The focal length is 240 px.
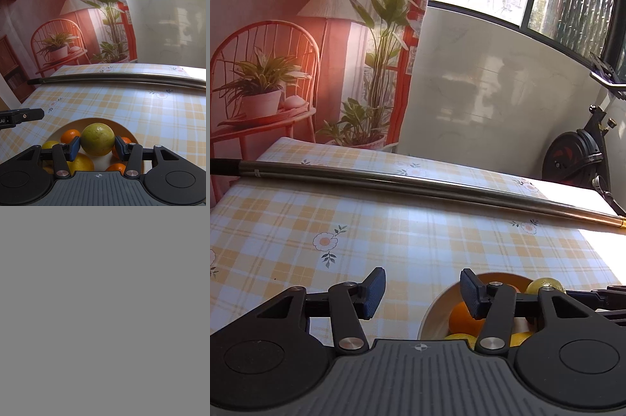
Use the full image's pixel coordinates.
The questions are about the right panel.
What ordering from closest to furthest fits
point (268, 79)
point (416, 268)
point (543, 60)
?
point (416, 268) < point (268, 79) < point (543, 60)

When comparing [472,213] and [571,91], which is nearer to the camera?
[472,213]

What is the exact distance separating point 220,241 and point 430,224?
300 mm

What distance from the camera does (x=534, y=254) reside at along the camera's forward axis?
335 millimetres

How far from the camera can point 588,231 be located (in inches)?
16.39

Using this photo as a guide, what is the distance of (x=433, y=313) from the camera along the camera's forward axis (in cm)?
20.8

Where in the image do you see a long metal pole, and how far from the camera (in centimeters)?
(426,189), 38.1 centimeters

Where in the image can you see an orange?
(463, 316)

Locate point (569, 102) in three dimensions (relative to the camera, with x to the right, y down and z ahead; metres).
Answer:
(1.018, -0.728, 1.262)

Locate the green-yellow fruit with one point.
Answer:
[544,282]

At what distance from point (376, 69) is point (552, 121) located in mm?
1183

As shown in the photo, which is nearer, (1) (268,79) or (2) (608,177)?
(1) (268,79)

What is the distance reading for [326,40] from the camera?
0.650 metres

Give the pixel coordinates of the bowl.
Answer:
[431, 315]

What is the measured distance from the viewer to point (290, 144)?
0.473 metres

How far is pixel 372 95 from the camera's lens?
37.68 inches

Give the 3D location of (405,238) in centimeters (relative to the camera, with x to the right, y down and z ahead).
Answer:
(-1.7, 4.0, 31.2)

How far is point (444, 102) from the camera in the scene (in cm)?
132.0

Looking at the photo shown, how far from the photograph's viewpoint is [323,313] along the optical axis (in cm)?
8.7

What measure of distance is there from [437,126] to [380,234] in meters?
1.238

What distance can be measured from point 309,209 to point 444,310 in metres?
0.230

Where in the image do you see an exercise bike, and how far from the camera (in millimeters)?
[582,160], 1047 millimeters

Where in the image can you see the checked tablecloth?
(394,237)
